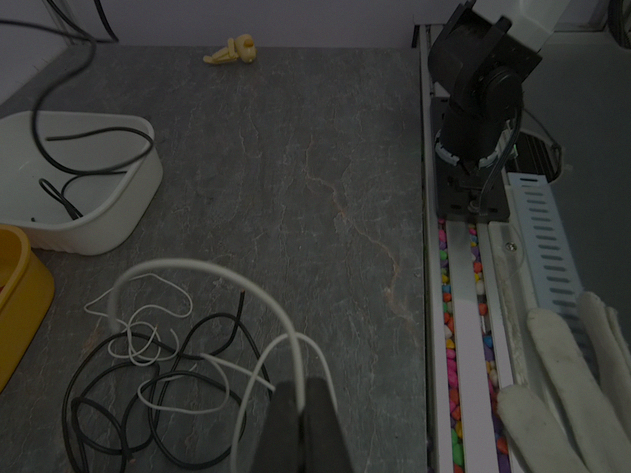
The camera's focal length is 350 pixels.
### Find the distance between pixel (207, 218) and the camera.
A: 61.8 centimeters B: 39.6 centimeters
B

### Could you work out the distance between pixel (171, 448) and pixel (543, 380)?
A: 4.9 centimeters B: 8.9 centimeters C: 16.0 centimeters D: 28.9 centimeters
D

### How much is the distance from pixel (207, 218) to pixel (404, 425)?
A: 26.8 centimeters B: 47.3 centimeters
A

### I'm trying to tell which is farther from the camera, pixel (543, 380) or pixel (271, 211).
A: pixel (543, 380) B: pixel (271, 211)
B

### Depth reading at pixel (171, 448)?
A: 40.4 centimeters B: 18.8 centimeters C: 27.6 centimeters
C

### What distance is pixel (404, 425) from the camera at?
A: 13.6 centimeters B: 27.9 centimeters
B

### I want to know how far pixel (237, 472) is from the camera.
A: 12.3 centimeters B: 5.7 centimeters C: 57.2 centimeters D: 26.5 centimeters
D

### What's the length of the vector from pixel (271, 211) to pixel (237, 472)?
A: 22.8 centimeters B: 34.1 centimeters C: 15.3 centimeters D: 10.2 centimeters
A

